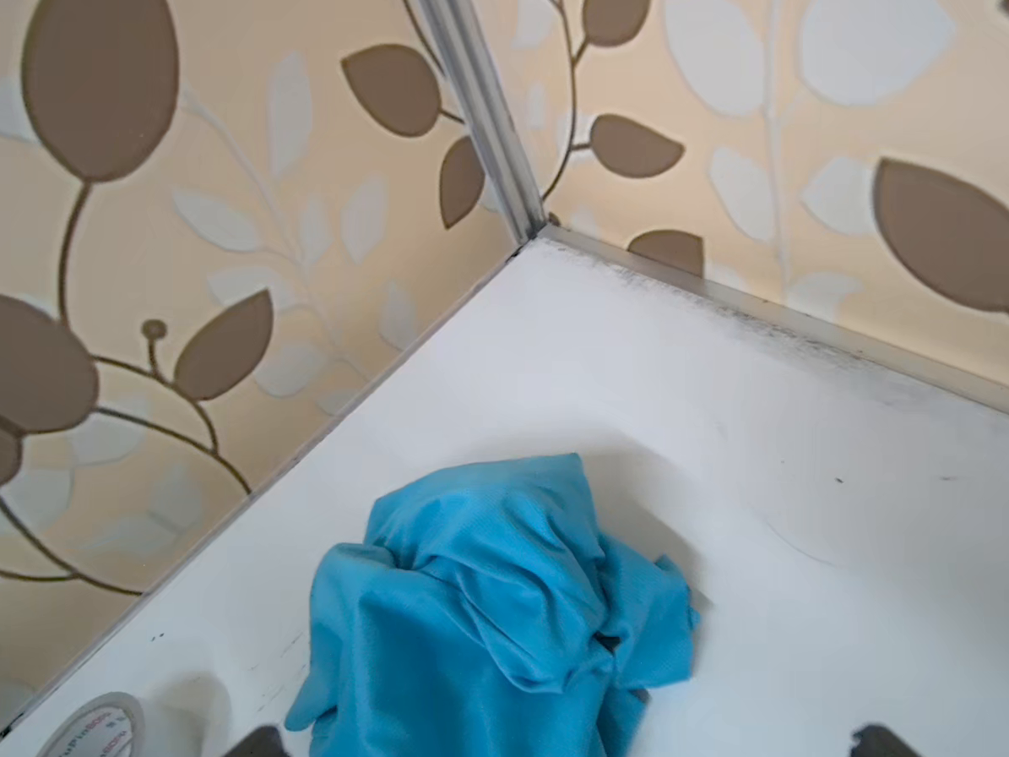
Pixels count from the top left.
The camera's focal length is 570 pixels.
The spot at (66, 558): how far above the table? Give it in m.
0.020 metres
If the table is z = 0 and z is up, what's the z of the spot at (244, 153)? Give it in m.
0.180 metres
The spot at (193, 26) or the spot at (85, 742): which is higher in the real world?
the spot at (193, 26)
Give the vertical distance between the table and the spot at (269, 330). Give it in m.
0.053 metres
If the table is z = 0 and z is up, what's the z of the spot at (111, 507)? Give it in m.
0.028 metres
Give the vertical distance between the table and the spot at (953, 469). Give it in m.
0.000 metres
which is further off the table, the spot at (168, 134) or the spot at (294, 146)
the spot at (168, 134)
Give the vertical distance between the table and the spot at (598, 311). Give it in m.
0.000 metres
